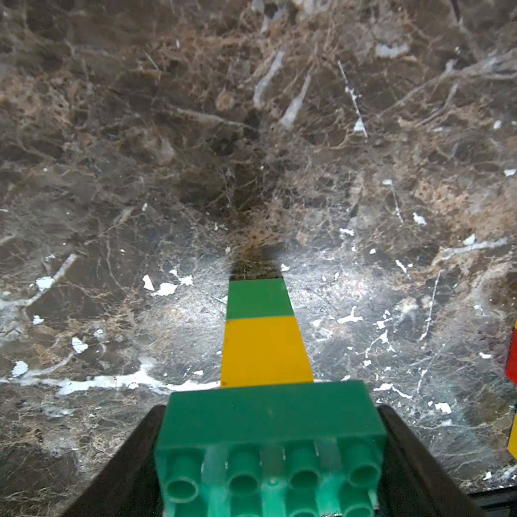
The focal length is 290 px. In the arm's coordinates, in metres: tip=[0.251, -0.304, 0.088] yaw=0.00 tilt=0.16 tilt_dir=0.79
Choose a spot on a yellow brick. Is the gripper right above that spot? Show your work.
Yellow brick: at (263, 350)
Spot straight below the gripper: (268, 422)
Gap right in the picture: about 0.000 m
Gap up in the picture: about 0.010 m
Picture right, in the arm's axes = (cos(yaw), sin(yaw)) = (cos(0.00), sin(0.00)) = (1.000, 0.000)
Picture up, in the arm's axes = (-sin(yaw), cos(yaw)) = (0.000, 1.000)
Move = gap right * picture right + gap up * picture up = 0.000 * (1.000, 0.000) + 0.010 * (0.000, 1.000) = (0.000, 0.010) m
New position = tip + move = (0.251, -0.304) + (0.000, 0.010) = (0.251, -0.294) m
Distance to move = sqrt(0.000^2 + 0.010^2) = 0.010 m
Lined up (within 0.02 m)? 0.010 < 0.02, so yes
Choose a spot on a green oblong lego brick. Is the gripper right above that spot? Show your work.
Green oblong lego brick: at (270, 420)
Spot straight below the gripper: (268, 422)
Gap right in the picture: about -0.001 m
Gap up in the picture: about 0.011 m
Picture right, in the arm's axes = (cos(yaw), sin(yaw)) = (cos(0.00), sin(0.00)) = (1.000, 0.000)
Picture up, in the arm's axes = (-sin(yaw), cos(yaw)) = (0.000, 1.000)
Move = gap right * picture right + gap up * picture up = -0.001 * (1.000, 0.000) + 0.011 * (0.000, 1.000) = (-0.001, 0.011) m
New position = tip + move = (0.251, -0.304) + (-0.001, 0.011) = (0.250, -0.293) m
Distance to move = sqrt((-0.001)^2 + 0.011^2) = 0.011 m
Lined up (within 0.02 m)? 0.011 < 0.02, so yes
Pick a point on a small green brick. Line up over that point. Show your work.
Small green brick: at (259, 297)
Spot straight below the gripper: (268, 422)
Gap right in the picture: about 0.002 m
Gap up in the picture: about 0.012 m
Picture right, in the arm's axes = (cos(yaw), sin(yaw)) = (cos(0.00), sin(0.00)) = (1.000, 0.000)
Picture up, in the arm's axes = (-sin(yaw), cos(yaw)) = (0.000, 1.000)
Move = gap right * picture right + gap up * picture up = 0.002 * (1.000, 0.000) + 0.012 * (0.000, 1.000) = (0.002, 0.012) m
New position = tip + move = (0.251, -0.304) + (0.002, 0.012) = (0.253, -0.292) m
Distance to move = sqrt(0.002^2 + 0.012^2) = 0.012 m
Already lined up (within 0.02 m)? 0.012 < 0.02, so yes
